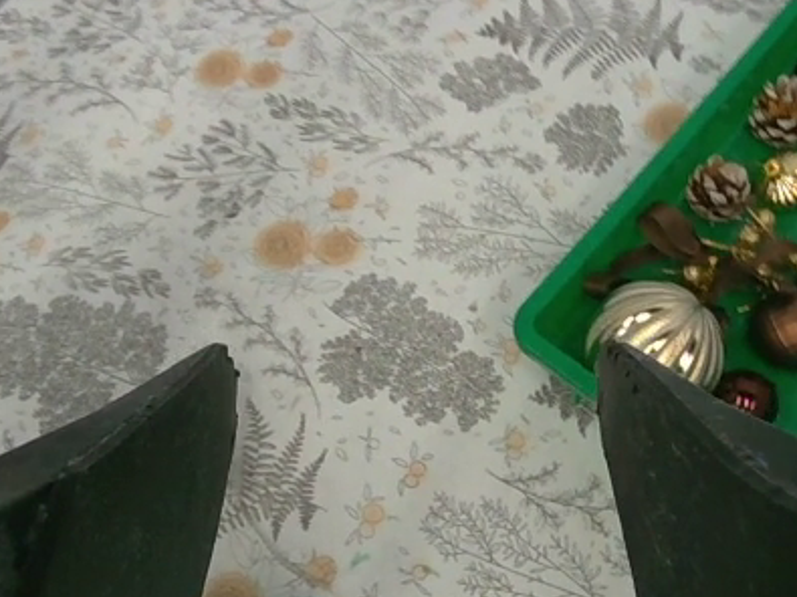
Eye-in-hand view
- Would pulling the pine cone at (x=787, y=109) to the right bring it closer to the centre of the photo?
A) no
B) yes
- A
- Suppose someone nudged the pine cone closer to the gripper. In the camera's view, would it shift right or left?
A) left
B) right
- A
